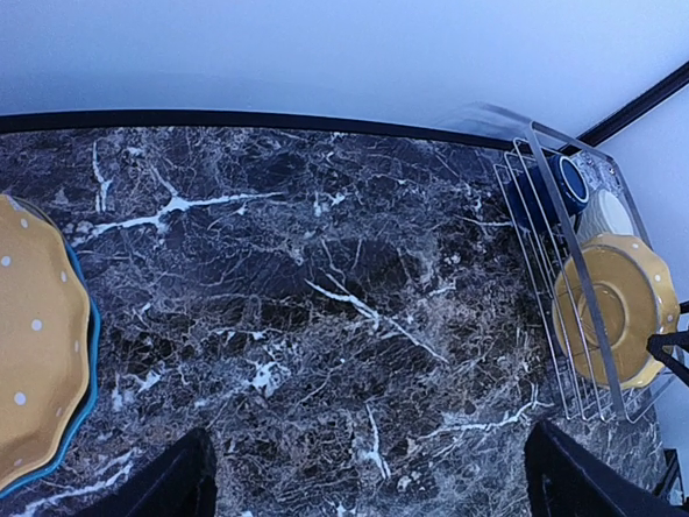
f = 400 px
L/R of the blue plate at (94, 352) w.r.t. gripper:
left
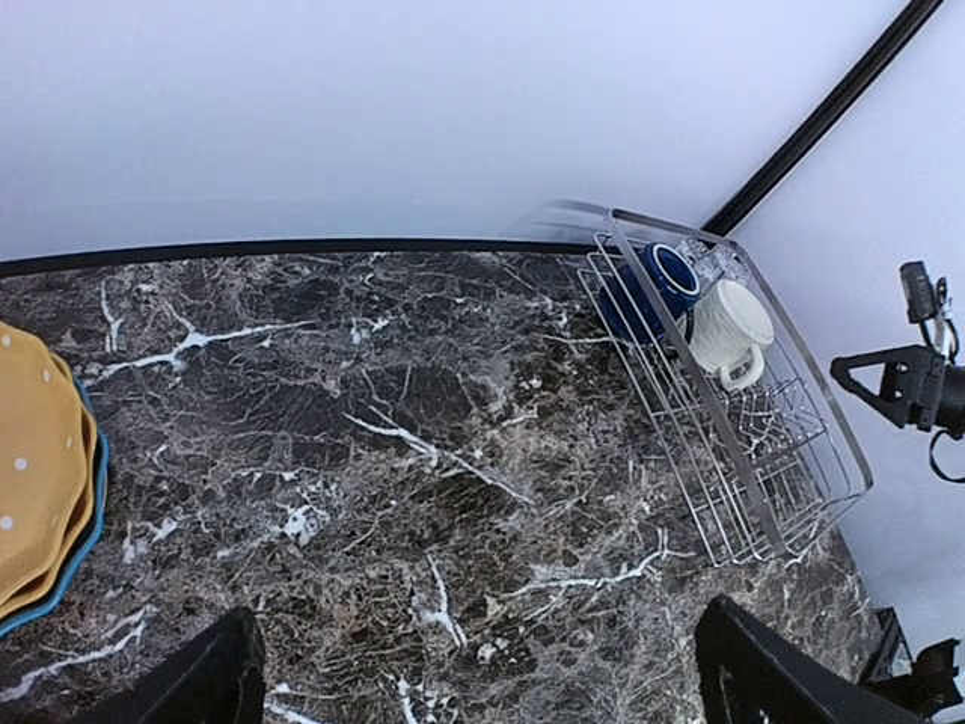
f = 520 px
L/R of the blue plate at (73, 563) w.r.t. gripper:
left
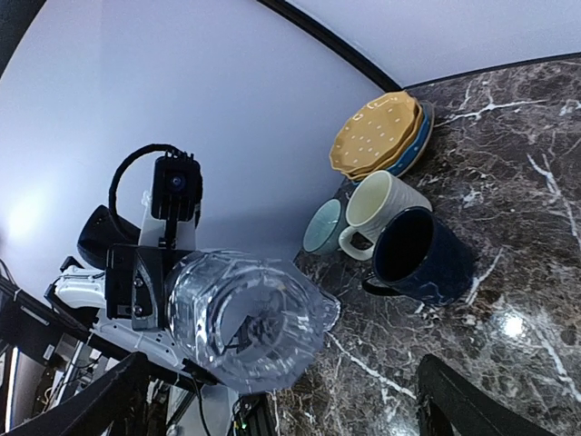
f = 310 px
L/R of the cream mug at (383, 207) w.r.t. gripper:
right
